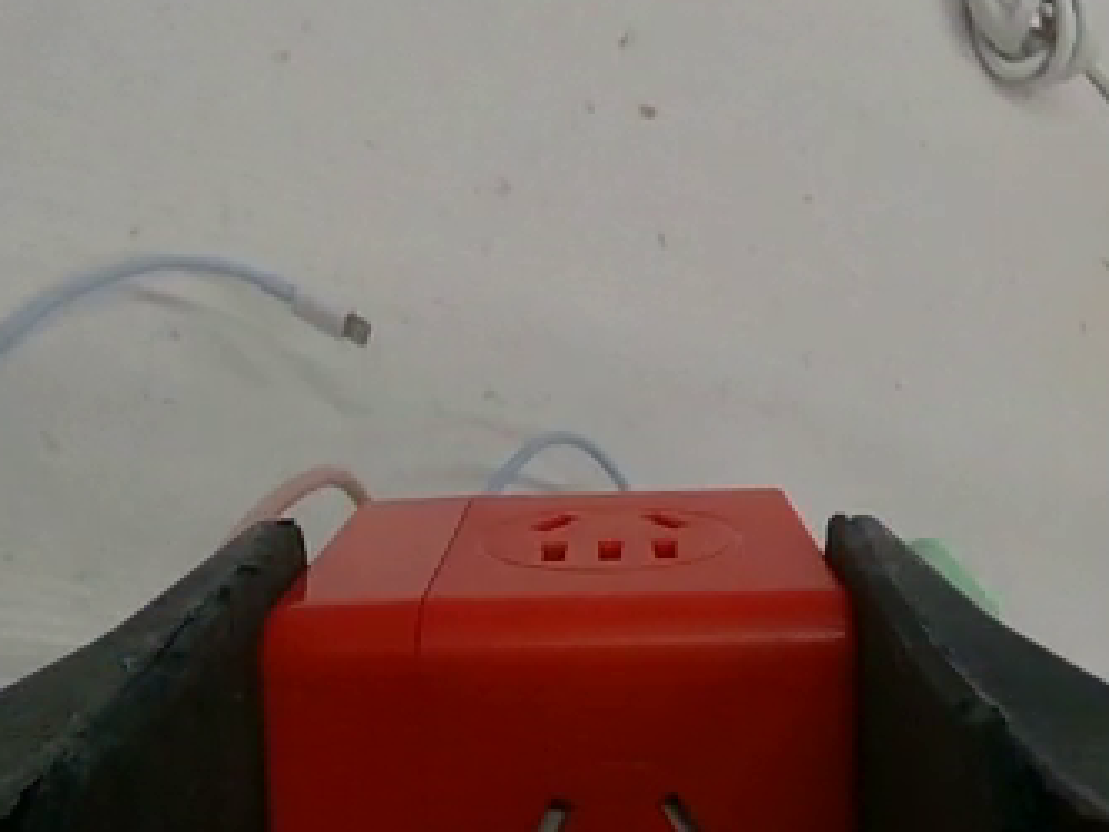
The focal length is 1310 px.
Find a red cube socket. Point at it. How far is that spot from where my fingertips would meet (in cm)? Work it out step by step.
Where the fingertips would meet: at (574, 550), depth ≈ 14.8 cm
Red cube socket: at (562, 716), depth ≈ 12.4 cm
Forward = object depth − fingertip depth = 12.4 − 14.8 = -2.4 cm
Right of the fingertips ≈ 0.0 cm
Down from the fingertips ≈ 1.2 cm
Total distance = √(forward² + right² + down²) = √((-2.4)² + 0.0² + 1.2²) = 2.7 cm
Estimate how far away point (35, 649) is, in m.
0.28
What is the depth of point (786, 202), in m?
0.47
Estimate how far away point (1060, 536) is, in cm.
49.9
